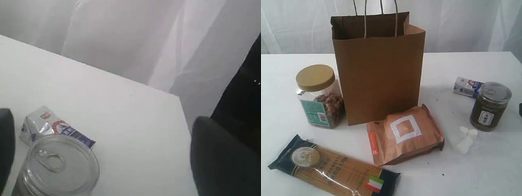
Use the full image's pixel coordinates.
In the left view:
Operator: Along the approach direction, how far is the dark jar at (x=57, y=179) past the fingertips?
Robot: about 13 cm
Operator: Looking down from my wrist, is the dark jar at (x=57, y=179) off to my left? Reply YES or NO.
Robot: YES
